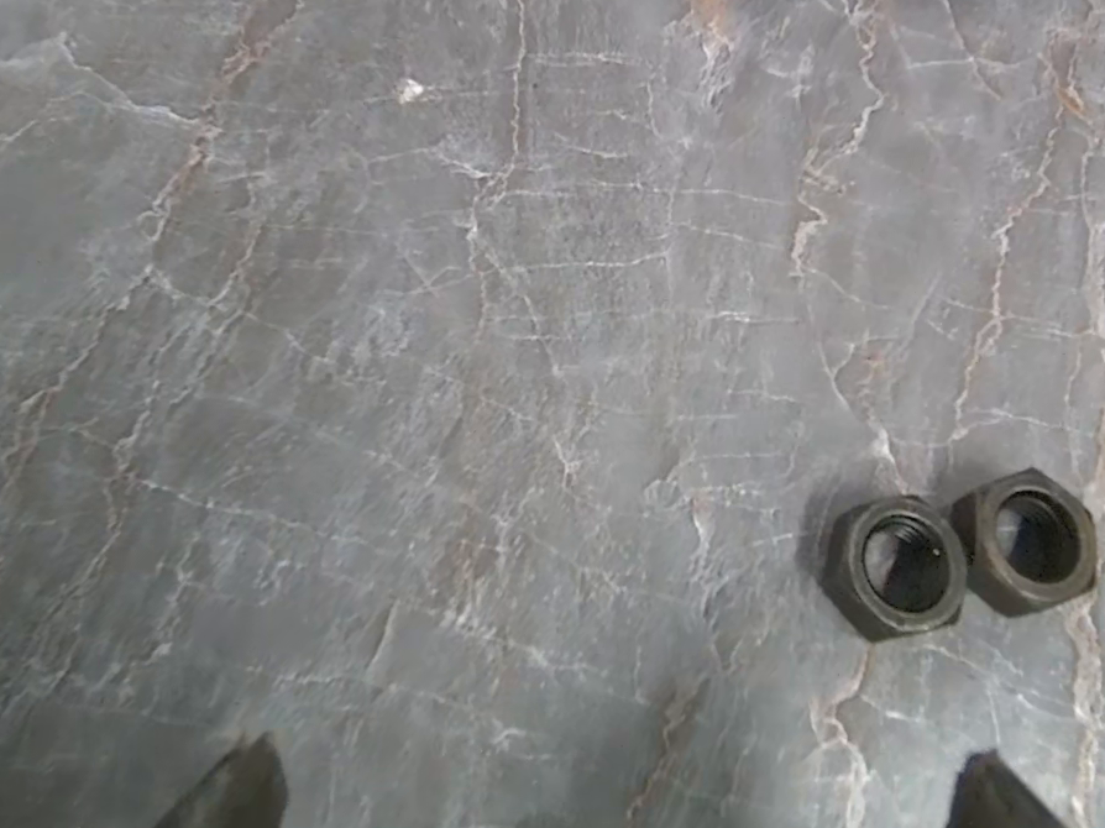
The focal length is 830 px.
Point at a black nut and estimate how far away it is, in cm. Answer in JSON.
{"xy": [1022, 525], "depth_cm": 15.2}
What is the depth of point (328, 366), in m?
0.156
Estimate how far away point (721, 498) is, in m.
0.151
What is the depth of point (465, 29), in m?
0.189
